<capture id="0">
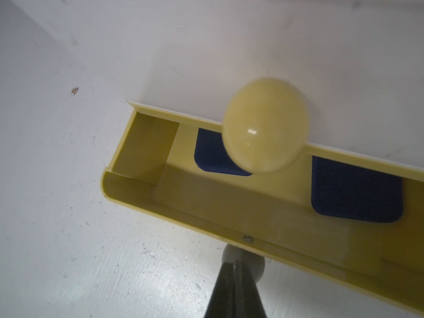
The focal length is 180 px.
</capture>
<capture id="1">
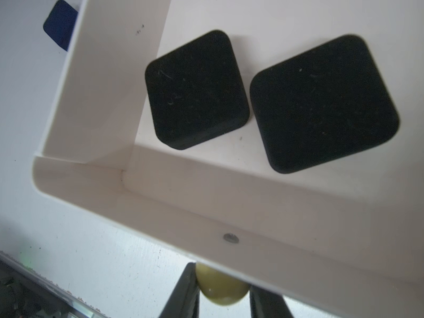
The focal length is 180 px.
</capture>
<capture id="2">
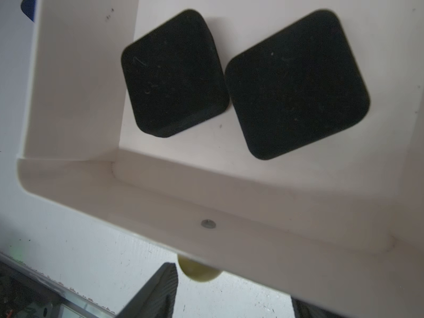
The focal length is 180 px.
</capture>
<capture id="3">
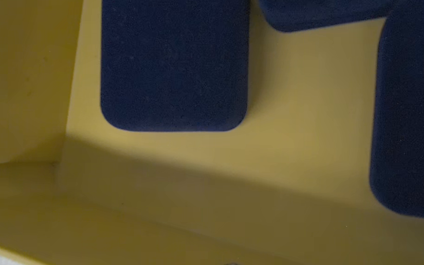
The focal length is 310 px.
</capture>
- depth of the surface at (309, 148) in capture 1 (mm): 97
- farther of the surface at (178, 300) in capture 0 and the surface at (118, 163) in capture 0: surface at (178, 300) in capture 0
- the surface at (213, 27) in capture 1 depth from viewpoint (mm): 143
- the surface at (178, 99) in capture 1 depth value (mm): 124
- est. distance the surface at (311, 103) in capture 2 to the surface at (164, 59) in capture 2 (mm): 93
